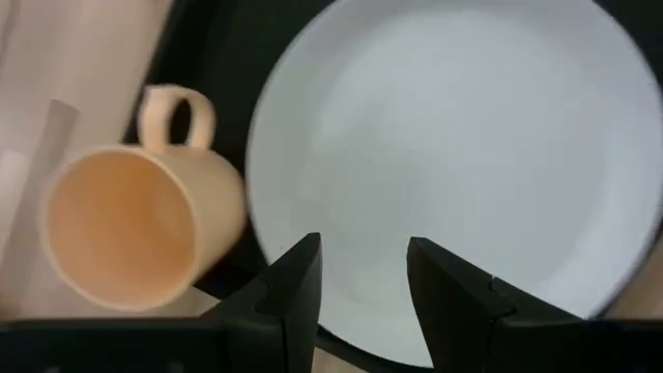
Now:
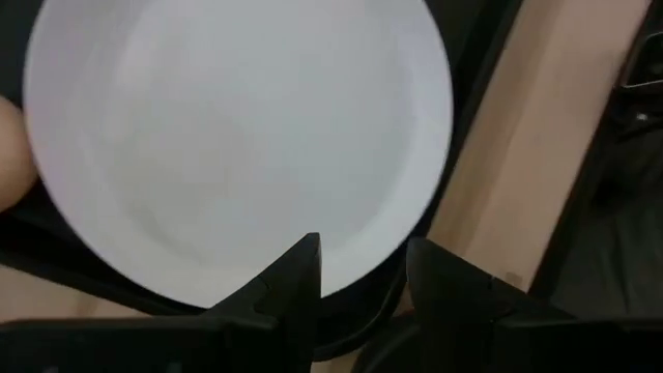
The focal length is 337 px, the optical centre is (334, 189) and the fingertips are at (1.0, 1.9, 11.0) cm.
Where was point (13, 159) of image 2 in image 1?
[234, 212]
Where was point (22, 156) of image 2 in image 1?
[240, 211]
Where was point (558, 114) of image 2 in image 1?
out of view
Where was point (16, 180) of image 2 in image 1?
[232, 231]
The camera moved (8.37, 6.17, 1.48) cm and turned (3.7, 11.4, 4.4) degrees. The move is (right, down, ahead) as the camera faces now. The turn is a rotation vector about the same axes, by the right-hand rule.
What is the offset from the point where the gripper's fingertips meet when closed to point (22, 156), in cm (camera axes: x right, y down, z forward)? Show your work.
In image 1: (240, 211)
Lens distortion: small
With the camera's turn undone = (240, 211) rotated by (-3.7, -11.4, -4.4) degrees = (165, 246)
Shift in x = 165 - 22 = 143 px
Pixels from centre = 165 - 334 = -169 px
Depth = (focal length * move right - pixels from centre * move ahead) / shift = (337 * 8.37 - (-169) * 1.48) / 143 = (2820.69 - (-250.12)) / 143 = 3070.81 / 143 = 21.5 cm
Right of the camera ~ -20.2 cm
Down from the camera ~ -2.1 cm
From the fingertips = (right, down, depth) - fingertips = (-20.2, -2.1, 21.5) - (1.0, 1.9, 11.0) = (-21.2, -4.0, 10.5) cm
Between the fingers? no
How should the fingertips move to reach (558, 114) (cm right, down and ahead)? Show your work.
In image 1: out of view, so can't triangulate
Estimated depth ~ 28.1 cm
Right of the camera ~ 19.0 cm
Down from the camera ~ -6.3 cm
From the fingertips = (right, down, depth) - fingertips = (19.0, -6.3, 28.1) - (1.0, 1.9, 11.0) = (18.0, -8.2, 17.1) cm
Between the fingers? no
